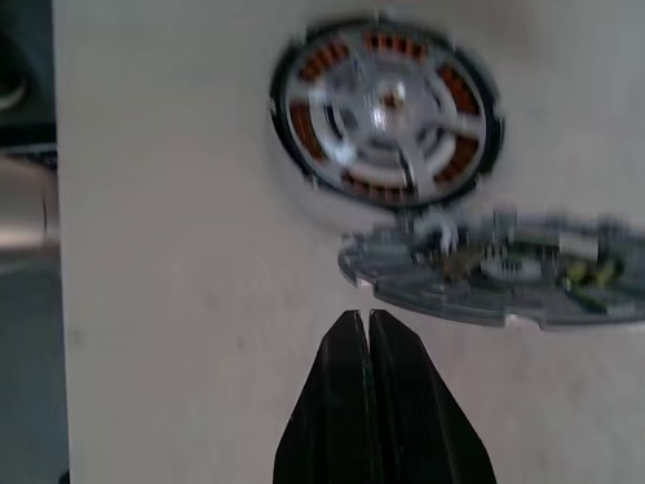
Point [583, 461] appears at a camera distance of 7 inches.
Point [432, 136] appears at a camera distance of 9 inches.
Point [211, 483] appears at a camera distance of 7 inches.
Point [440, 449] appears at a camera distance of 3 inches.
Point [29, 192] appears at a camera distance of 16 inches.
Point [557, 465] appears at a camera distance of 7 inches.
